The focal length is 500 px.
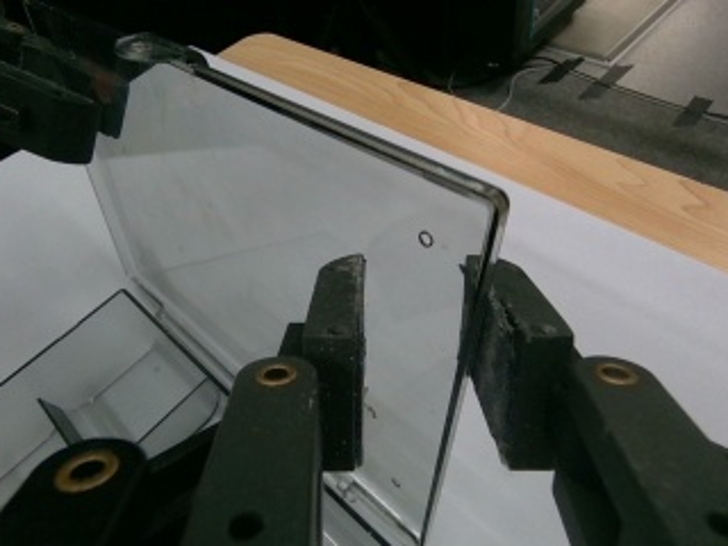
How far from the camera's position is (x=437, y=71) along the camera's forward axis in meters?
1.450

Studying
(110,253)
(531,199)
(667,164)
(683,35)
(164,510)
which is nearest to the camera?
(164,510)

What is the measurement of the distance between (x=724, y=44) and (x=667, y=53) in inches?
5.88

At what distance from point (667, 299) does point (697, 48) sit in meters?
1.521

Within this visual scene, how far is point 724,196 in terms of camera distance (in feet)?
0.975

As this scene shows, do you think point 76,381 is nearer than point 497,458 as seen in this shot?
No

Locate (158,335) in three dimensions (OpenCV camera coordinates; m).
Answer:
(-0.112, 0.034, 0.271)

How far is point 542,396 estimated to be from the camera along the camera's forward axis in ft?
0.253

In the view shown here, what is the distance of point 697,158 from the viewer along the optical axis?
1.152 metres

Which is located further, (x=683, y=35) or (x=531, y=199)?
(x=683, y=35)

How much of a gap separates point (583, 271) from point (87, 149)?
23.0 cm

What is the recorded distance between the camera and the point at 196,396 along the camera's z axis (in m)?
0.249

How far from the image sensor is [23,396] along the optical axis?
228mm

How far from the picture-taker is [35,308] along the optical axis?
12.25 inches

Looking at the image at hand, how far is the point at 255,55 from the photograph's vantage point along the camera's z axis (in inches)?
19.86

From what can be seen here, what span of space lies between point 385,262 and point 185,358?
0.199 metres

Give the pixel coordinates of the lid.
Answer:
(271, 194)

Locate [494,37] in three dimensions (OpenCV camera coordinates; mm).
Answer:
(357, -642, 1333)
